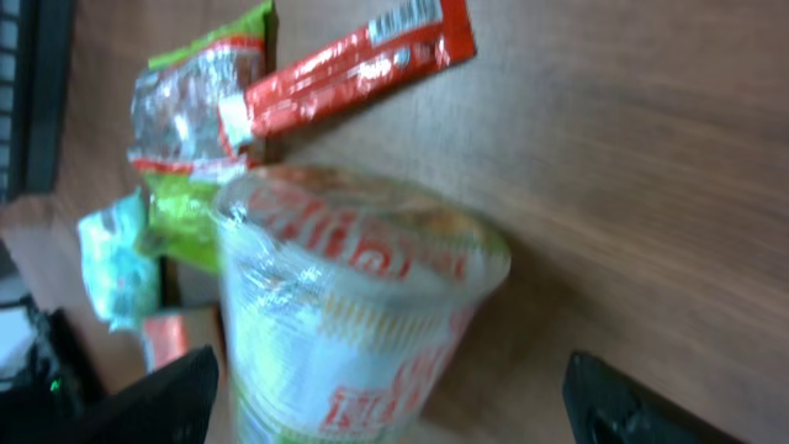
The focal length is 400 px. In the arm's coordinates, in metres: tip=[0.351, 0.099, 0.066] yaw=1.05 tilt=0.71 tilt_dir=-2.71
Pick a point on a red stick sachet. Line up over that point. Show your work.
Red stick sachet: at (414, 41)
Where the gripper would land: (415, 353)
Offset right in the image: about -0.037 m
Offset up in the image: about 0.107 m
Image right, in the arm's axes = (cos(yaw), sin(yaw)) = (cos(1.05), sin(1.05)) = (0.498, 0.867)
Image up, in the arm's axes = (-sin(yaw), cos(yaw)) = (-0.867, 0.498)
Move = offset right * image right + offset up * image up = -0.037 * (0.498, 0.867) + 0.107 * (-0.867, 0.498) = (-0.111, 0.021) m
Target = tip + move = (0.351, 0.099) + (-0.111, 0.021) = (0.240, 0.120) m
Length of the move = sqrt((-0.111)^2 + 0.021^2) = 0.113 m
Lined up to begin with (within 0.02 m)? 0.113 >= 0.02, so no
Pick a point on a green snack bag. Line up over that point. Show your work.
Green snack bag: at (185, 164)
Where the gripper would land: (415, 353)
Offset right in the image: about -0.205 m
Offset up in the image: about 0.064 m
Image right, in the arm's axes = (cos(yaw), sin(yaw)) = (cos(1.05), sin(1.05)) = (0.498, 0.867)
Image up, in the arm's axes = (-sin(yaw), cos(yaw)) = (-0.867, 0.498)
Move = offset right * image right + offset up * image up = -0.205 * (0.498, 0.867) + 0.064 * (-0.867, 0.498) = (-0.158, -0.146) m
Target = tip + move = (0.351, 0.099) + (-0.158, -0.146) = (0.193, -0.047) m
Length of the move = sqrt((-0.158)^2 + (-0.146)^2) = 0.215 m
Lined up to begin with (within 0.02 m)? 0.215 >= 0.02, so no
